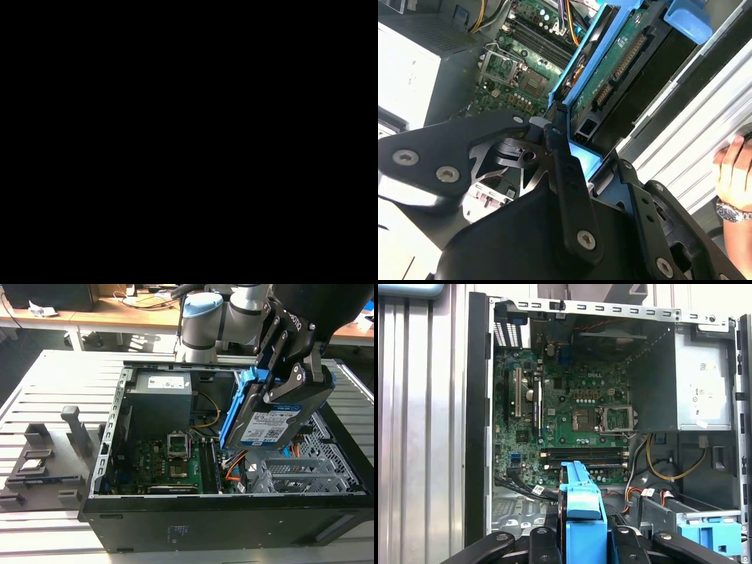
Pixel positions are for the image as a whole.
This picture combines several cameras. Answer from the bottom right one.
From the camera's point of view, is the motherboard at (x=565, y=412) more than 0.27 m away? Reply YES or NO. YES.
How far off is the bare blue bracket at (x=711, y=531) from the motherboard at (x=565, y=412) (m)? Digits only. 0.275
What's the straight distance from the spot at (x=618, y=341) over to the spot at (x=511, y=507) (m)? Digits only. 0.278
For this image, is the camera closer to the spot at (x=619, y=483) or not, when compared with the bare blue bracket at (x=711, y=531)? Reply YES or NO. NO.
